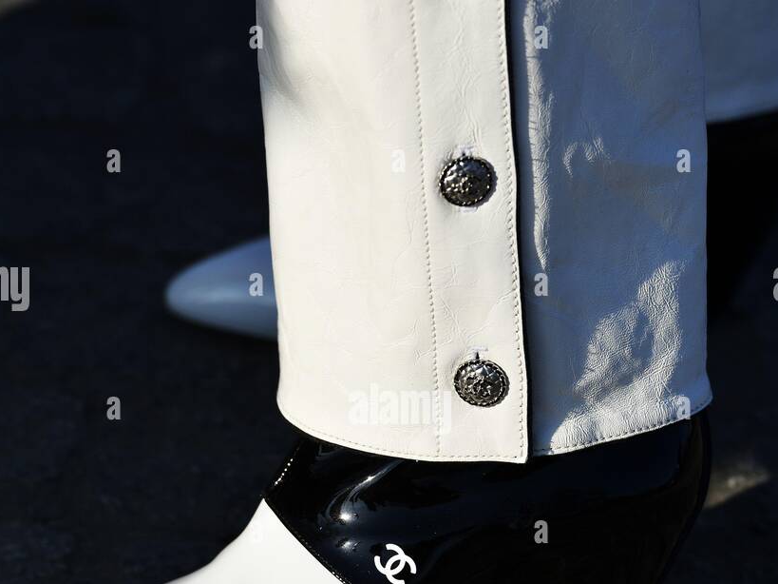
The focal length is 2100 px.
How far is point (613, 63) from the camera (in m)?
0.66
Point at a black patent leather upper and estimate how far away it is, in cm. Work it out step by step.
Position in the image: (495, 525)
Edge pixels: (295, 533), (695, 511)
Span in the image = √((695 - 295)² + (533 - 511)²) = 401 px
True span ≈ 13.9 cm
Distance = focal length · true span / span in the image = 2100 · 13.9 / 401 = 72.8 cm
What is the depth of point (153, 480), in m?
0.92
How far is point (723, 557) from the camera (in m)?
0.87
